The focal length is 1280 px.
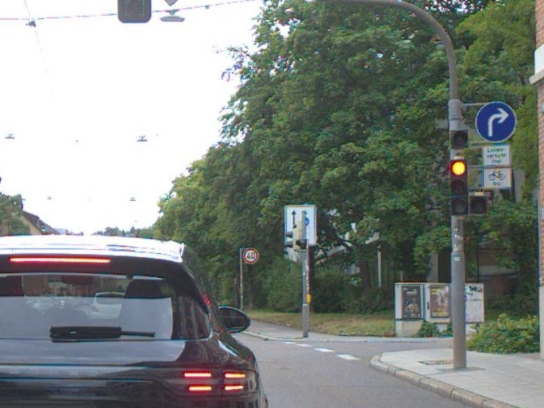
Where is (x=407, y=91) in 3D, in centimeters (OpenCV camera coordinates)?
(443, -352, 4326)

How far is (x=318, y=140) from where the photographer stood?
43.9m

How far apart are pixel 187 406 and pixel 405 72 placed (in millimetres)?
43678

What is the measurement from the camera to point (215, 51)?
2209 inches

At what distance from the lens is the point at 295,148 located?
4483 centimetres

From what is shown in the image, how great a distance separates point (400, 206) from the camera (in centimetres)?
4062

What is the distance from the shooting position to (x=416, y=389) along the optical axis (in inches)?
702

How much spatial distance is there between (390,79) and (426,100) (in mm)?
2425

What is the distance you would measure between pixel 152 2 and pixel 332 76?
24203 mm

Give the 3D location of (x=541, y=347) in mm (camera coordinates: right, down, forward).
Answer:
(4709, 2410, 22958)

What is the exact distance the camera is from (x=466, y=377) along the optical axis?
59.6ft

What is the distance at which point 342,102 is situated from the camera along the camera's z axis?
46482mm

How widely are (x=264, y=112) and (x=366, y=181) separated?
34.7 ft

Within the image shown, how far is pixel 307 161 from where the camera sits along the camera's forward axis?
146ft

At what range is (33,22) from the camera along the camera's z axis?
27.5 m

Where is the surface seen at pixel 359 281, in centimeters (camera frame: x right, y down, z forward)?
(366, 311, 5452)
